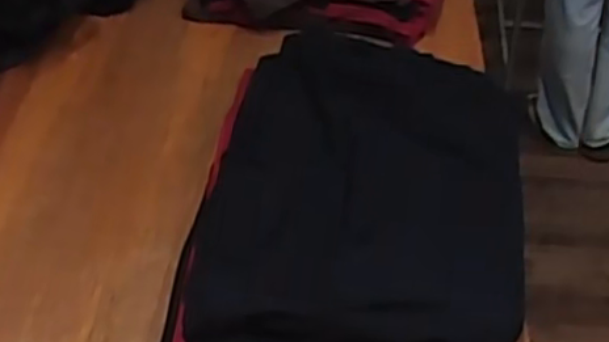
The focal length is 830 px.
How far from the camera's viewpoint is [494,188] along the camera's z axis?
105.8 cm

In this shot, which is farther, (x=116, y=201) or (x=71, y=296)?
(x=116, y=201)

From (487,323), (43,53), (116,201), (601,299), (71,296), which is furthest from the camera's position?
(601,299)

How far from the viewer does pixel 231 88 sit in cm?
118.1

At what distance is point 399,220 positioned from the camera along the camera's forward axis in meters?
0.993

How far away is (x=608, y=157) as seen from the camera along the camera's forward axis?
229.0 cm

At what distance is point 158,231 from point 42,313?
164mm

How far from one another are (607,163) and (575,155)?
0.317ft

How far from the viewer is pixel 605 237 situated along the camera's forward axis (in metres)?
2.034

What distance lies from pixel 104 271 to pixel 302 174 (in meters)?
0.264

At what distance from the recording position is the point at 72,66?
1.170 m

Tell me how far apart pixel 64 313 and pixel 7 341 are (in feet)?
0.213

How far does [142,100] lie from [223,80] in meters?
0.116

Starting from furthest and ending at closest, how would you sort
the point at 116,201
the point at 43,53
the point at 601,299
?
the point at 601,299
the point at 43,53
the point at 116,201

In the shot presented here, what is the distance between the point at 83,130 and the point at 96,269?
0.235m

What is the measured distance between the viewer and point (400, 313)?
0.798 m

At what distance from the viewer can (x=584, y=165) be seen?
2.226 m

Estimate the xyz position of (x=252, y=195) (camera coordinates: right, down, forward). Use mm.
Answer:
(-62, 31, 1004)

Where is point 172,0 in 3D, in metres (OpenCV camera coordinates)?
(-0.200, -0.258, 1.300)

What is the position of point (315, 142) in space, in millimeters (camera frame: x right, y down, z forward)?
(15, -36, 1075)

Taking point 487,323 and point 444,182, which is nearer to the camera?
point 487,323

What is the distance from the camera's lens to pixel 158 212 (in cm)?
101.9

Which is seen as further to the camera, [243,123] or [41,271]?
[243,123]
